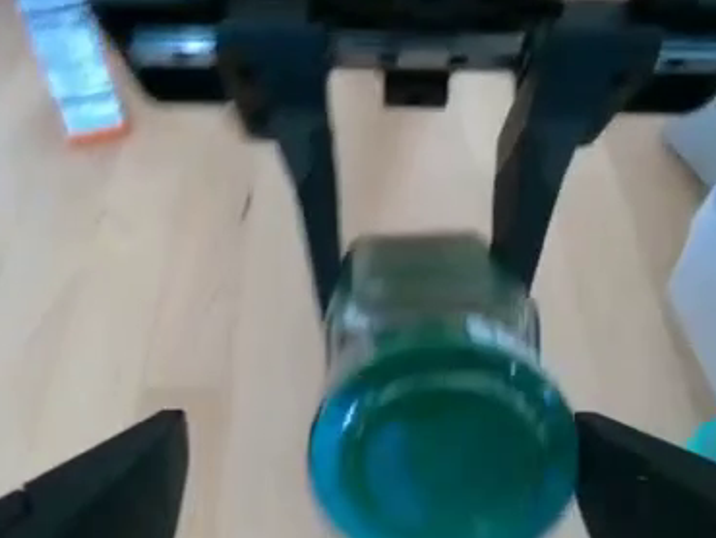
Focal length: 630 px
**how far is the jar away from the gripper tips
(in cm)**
Approx. 1.8cm.

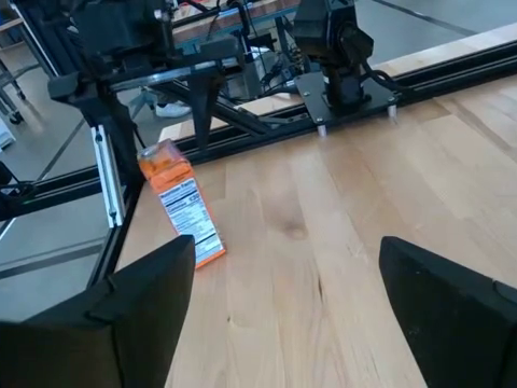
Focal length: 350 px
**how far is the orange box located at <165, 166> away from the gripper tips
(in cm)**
Approx. 23.5cm.

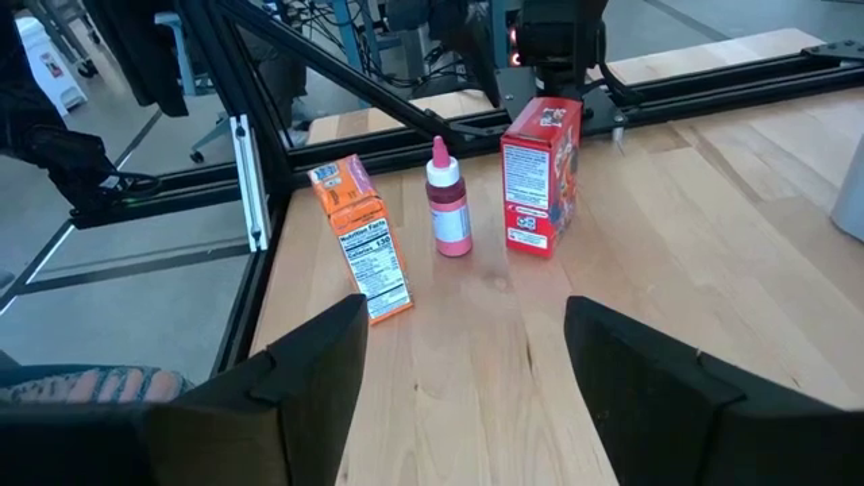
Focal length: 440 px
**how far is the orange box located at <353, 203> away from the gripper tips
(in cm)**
Approx. 20.9cm.

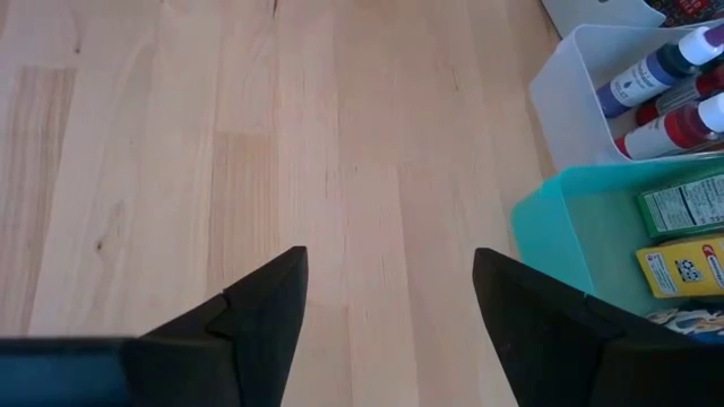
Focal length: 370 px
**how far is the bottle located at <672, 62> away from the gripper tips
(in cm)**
Approx. 35.1cm.

